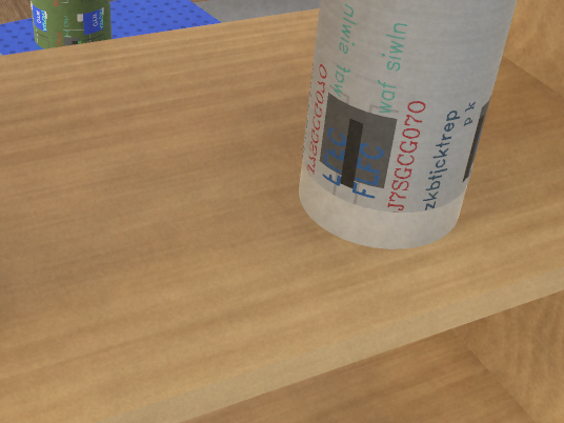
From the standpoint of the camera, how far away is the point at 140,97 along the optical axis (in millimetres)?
336

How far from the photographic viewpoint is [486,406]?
17.17 inches

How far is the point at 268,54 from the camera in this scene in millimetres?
374

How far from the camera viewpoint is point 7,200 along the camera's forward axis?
27.6cm

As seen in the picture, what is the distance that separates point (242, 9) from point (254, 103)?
0.516 metres

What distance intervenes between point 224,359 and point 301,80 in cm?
16.2

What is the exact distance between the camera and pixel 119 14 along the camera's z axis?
0.799m

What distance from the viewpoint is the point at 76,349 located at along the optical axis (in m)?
0.227

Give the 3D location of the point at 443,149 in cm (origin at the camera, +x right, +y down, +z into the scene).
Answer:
(4.8, -1.8, 25.2)

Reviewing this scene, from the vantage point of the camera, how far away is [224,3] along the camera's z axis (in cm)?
83.8

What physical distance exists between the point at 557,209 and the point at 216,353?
13.9 cm

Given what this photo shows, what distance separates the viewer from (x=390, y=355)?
18.09 inches

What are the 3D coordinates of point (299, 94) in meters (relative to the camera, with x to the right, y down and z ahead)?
(0.007, -0.048, 0.348)

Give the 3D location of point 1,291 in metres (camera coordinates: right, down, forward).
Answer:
(-0.081, 0.023, 0.242)

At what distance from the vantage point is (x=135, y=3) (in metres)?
0.821
